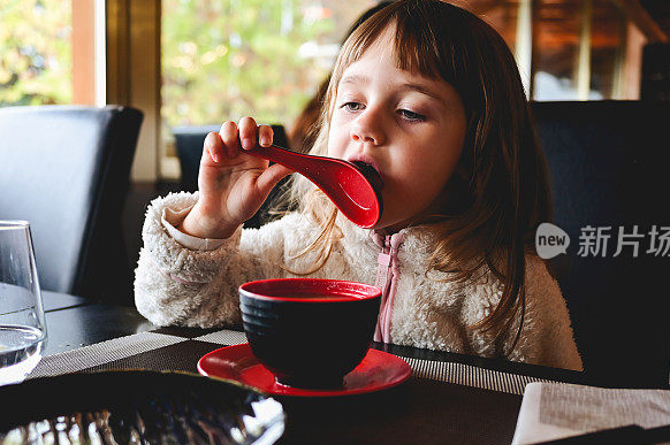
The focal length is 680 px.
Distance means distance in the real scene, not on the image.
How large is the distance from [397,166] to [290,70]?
2862 millimetres

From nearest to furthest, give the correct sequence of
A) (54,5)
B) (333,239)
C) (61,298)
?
(61,298) → (333,239) → (54,5)

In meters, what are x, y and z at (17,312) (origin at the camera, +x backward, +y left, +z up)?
(-0.51, 0.24, -0.07)

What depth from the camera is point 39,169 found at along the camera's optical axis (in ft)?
4.56

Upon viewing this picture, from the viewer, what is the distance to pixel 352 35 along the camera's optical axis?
1114 millimetres

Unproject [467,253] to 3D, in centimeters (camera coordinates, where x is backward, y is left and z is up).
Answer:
(-105, -20, -5)

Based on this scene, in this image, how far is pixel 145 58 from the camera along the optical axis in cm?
252

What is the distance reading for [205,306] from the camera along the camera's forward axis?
96cm

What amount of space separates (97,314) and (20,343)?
35 cm

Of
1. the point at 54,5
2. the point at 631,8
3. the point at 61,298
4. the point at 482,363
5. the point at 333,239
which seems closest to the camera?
the point at 482,363

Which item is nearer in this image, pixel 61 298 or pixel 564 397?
pixel 564 397

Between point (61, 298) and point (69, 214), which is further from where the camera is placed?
point (69, 214)

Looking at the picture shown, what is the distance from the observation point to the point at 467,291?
1036mm

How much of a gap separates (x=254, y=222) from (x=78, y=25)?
52.5 inches

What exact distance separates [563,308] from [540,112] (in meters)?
0.36

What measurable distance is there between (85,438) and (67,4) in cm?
231

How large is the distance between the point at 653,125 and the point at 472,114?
0.98ft

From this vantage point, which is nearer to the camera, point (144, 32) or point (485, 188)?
point (485, 188)

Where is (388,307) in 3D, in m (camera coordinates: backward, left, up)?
(-1.04, -0.08, -0.13)

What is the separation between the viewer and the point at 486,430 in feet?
1.56

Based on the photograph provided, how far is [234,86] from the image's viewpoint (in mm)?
3293

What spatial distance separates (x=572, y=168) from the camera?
1187 mm

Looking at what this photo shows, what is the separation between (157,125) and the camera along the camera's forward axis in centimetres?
261
